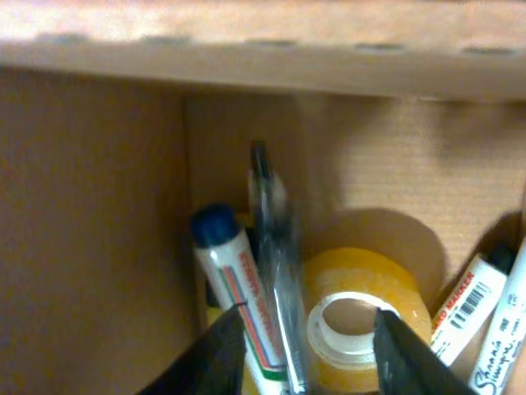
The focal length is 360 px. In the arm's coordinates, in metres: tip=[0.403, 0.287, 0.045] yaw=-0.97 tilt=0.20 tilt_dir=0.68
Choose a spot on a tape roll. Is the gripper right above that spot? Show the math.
Tape roll: at (358, 313)
Spot straight below the gripper: (313, 265)
Offset right in the image ≈ 0.020 m
Offset up in the image ≈ -0.028 m
Image right, in the arm's axes = (cos(yaw), sin(yaw)) = (cos(-0.97), sin(-0.97)) = (0.565, -0.825)
Image up, in the arm's axes = (-sin(yaw), cos(yaw)) = (0.825, 0.565)
Move = offset right × image right + offset up × image up = 0.020 × (0.565, -0.825) + (-0.028) × (0.825, 0.565) = (-0.012, -0.032) m
New position = tip + move = (0.403, 0.287) + (-0.012, -0.032) = (0.391, 0.255) m
Distance to move = √((-0.012)² + (-0.032)²) = 0.034 m
Lined up (within 0.02 m)? 0.034 ≥ 0.02, so no
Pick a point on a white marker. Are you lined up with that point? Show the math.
White marker: at (525, 295)
Spot straight below the gripper: (313, 265)
Offset right in the image ≈ 0.073 m
Offset up in the image ≈ -0.005 m
Image right, in the arm's axes = (cos(yaw), sin(yaw)) = (cos(-0.97), sin(-0.97)) = (0.565, -0.825)
Image up, in the arm's axes = (-sin(yaw), cos(yaw)) = (0.825, 0.565)
Move = offset right × image right + offset up × image up = 0.073 × (0.565, -0.825) + (-0.005) × (0.825, 0.565) = (0.037, -0.063) m
New position = tip + move = (0.403, 0.287) + (0.037, -0.063) = (0.440, 0.224) m
Distance to move = √(0.037² + (-0.063)²) = 0.073 m
Lined up (within 0.02 m)? 0.073 ≥ 0.02, so no
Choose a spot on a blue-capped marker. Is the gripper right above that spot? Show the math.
Blue-capped marker: at (225, 288)
Spot straight below the gripper: (313, 265)
Offset right in the image ≈ -0.029 m
Offset up in the image ≈ -0.002 m
Image right, in the arm's axes = (cos(yaw), sin(yaw)) = (cos(-0.97), sin(-0.97)) = (0.565, -0.825)
Image up, in the arm's axes = (-sin(yaw), cos(yaw)) = (0.825, 0.565)
Move = offset right × image right + offset up × image up = -0.029 × (0.565, -0.825) + (-0.002) × (0.825, 0.565) = (-0.018, 0.023) m
New position = tip + move = (0.403, 0.287) + (-0.018, 0.023) = (0.385, 0.310) m
Distance to move = √((-0.018)² + 0.023²) = 0.029 m
Lined up (within 0.02 m)? 0.029 ≥ 0.02, so no
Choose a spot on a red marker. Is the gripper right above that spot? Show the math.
Red marker: at (473, 302)
Spot straight below the gripper: (313, 265)
Offset right in the image ≈ 0.061 m
Offset up in the image ≈ -0.014 m
Image right, in the arm's axes = (cos(yaw), sin(yaw)) = (cos(-0.97), sin(-0.97)) = (0.565, -0.825)
Image up, in the arm's axes = (-sin(yaw), cos(yaw)) = (0.825, 0.565)
Move = offset right × image right + offset up × image up = 0.061 × (0.565, -0.825) + (-0.014) × (0.825, 0.565) = (0.023, -0.058) m
New position = tip + move = (0.403, 0.287) + (0.023, -0.058) = (0.426, 0.229) m
Distance to move = √(0.023² + (-0.058)²) = 0.062 m
Lined up (within 0.02 m)? 0.062 ≥ 0.02, so no
